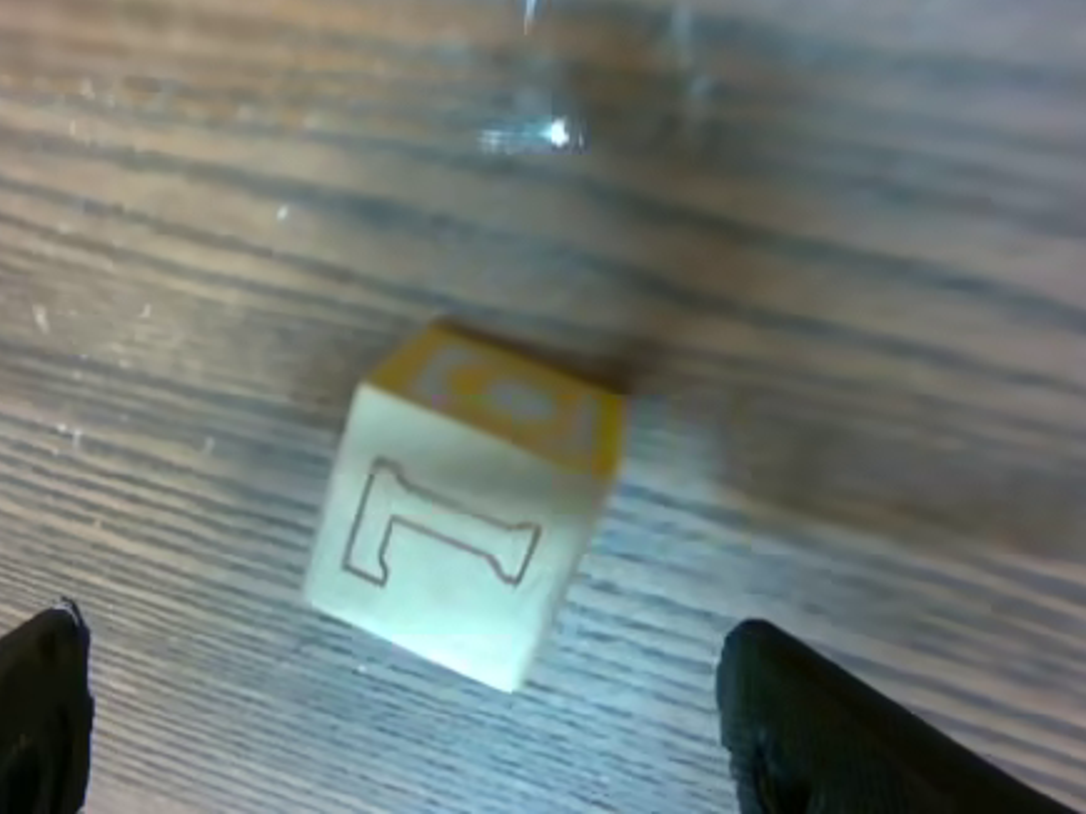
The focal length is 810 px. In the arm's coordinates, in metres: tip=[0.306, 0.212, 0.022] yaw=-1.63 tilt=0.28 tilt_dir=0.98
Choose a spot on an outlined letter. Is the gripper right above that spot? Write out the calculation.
Outlined letter: pixel (470, 515)
Going straight down, the gripper lands at: (427, 646)
Error right in the picture: about 0.005 m
Error up in the picture: about 0.018 m
Picture right, in the arm's axes = (cos(yaw), sin(yaw)) = (cos(-1.63), sin(-1.63)) = (-0.059, -0.998)
Picture up, in the arm's axes = (-sin(yaw), cos(yaw)) = (0.998, -0.059)
Move = error right * picture right + error up * picture up = 0.005 * (-0.059, -0.998) + 0.018 * (0.998, -0.059) = (0.018, -0.006) m
New position = tip + move = (0.306, 0.212) + (0.018, -0.006) = (0.324, 0.206) m
Distance to move = sqrt(0.018^2 + (-0.006)^2) = 0.019 m
Lined up (within 0.02 m)? 0.019 < 0.02, so yes
